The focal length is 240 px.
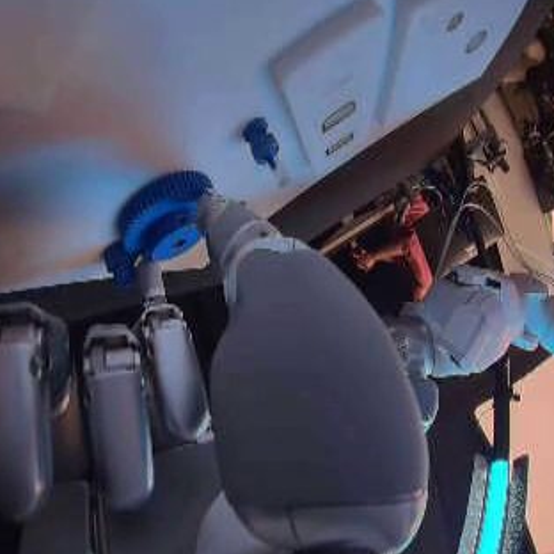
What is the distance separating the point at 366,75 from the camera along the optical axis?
0.367ft

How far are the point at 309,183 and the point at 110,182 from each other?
19.5 centimetres

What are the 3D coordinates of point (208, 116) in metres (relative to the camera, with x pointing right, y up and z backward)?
(-0.026, 0.056, -0.092)

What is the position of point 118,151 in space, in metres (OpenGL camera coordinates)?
(-0.059, 0.041, -0.075)

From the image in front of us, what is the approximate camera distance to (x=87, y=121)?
0.184 feet

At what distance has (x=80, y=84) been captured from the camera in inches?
1.75

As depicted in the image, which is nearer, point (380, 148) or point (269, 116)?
point (269, 116)

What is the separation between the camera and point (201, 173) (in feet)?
0.403

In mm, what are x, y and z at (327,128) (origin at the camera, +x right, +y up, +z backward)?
(34, 73, -142)

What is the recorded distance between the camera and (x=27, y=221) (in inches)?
2.49

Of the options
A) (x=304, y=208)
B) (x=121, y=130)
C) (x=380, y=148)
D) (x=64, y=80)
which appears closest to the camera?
(x=64, y=80)

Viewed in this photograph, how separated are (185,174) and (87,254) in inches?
2.94

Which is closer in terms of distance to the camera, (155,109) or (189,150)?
(155,109)

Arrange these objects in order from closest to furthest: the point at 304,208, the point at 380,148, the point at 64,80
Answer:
1. the point at 64,80
2. the point at 380,148
3. the point at 304,208

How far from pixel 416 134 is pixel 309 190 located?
6.17 inches

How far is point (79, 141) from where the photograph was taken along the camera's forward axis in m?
0.058

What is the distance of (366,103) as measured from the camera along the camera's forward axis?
5.52 inches

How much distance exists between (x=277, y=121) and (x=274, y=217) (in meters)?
0.159

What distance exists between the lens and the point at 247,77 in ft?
0.279

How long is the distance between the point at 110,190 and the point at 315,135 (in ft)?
0.386

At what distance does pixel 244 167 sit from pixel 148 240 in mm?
69

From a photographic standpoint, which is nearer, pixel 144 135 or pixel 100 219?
pixel 144 135

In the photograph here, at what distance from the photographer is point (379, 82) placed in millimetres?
123
